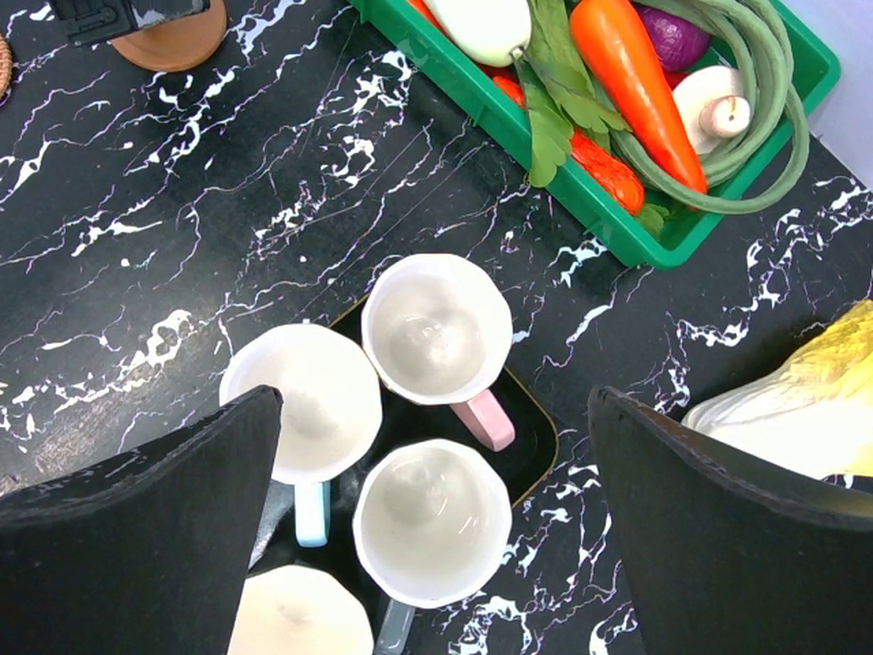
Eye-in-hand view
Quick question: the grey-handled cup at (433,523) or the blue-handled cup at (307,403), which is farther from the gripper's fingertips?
grey-handled cup

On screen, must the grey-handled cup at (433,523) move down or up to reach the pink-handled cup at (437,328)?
up

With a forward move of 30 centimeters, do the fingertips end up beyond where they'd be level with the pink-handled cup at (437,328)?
yes

